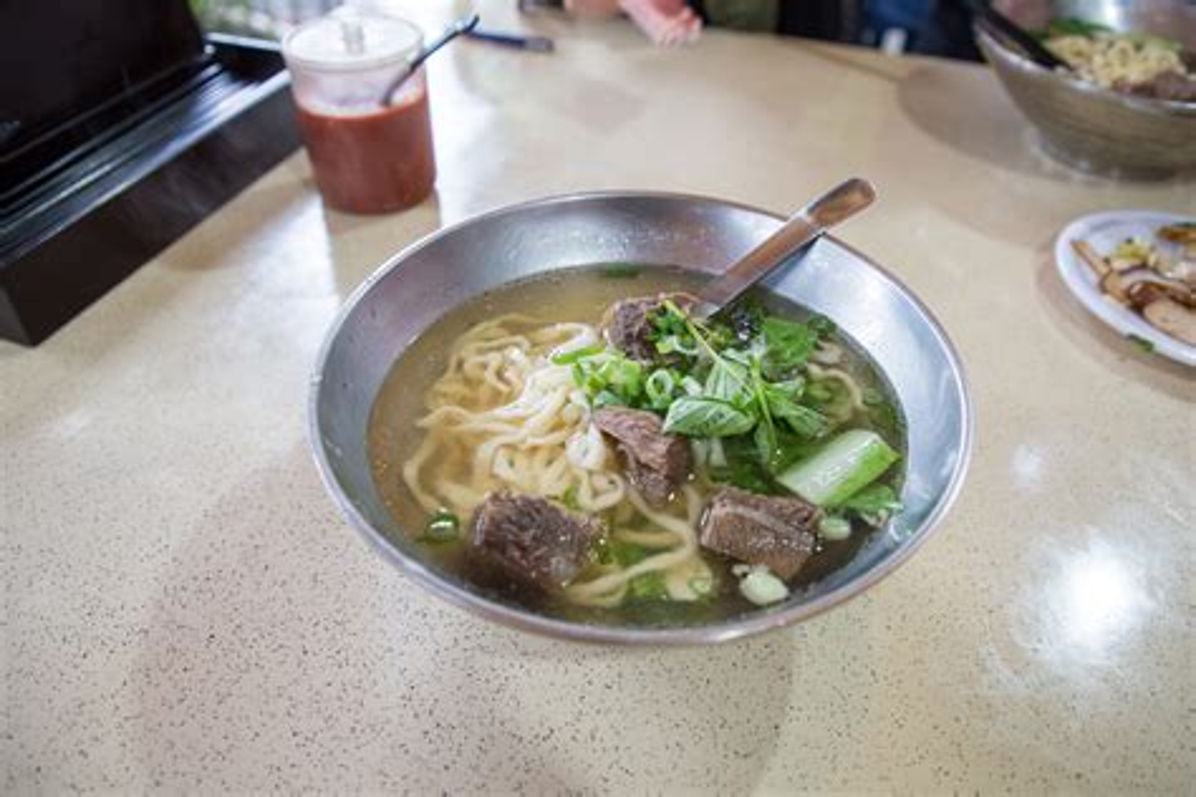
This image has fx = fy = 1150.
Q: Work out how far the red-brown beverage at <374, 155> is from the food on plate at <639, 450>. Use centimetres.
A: About 24.4 cm.
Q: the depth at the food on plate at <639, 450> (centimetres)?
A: About 42.9 cm.
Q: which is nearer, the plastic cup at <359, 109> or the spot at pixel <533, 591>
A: The spot at pixel <533, 591>.
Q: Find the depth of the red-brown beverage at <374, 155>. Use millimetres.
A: About 580 mm.
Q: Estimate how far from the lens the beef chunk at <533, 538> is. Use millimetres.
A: About 394 mm.
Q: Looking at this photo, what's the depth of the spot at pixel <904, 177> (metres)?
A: About 0.653 m.
